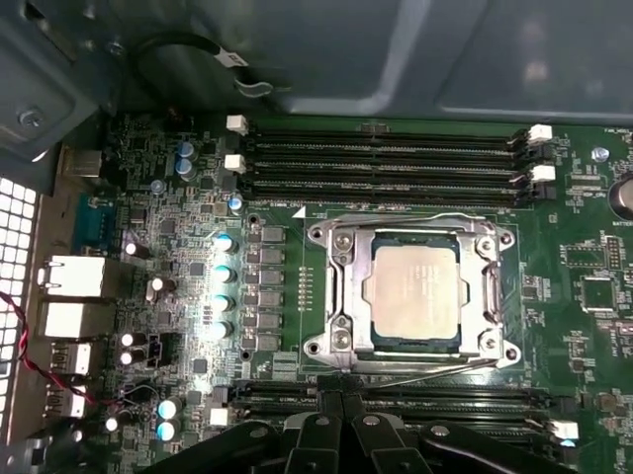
I want to know how far the green motherboard at (584, 246) is from the camera. Answer: around 19.5 cm
Say the depth of the silvery cpu cover at (342, 285). Answer: around 18.7 cm
Is the spot at (382, 21) less than 35 cm away from where the picture was taken? Reply YES or NO. Answer: YES
